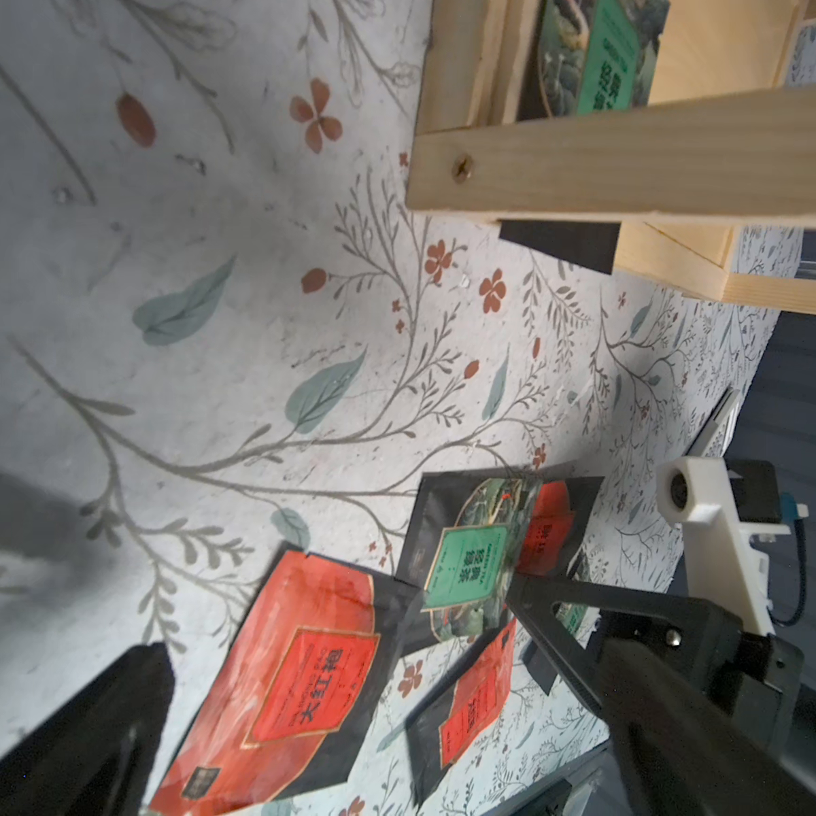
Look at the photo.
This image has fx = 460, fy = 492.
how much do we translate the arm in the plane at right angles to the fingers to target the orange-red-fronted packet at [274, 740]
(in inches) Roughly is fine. left: 1 inch; down: 3 inches
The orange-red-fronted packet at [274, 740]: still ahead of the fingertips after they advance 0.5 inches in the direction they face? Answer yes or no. yes
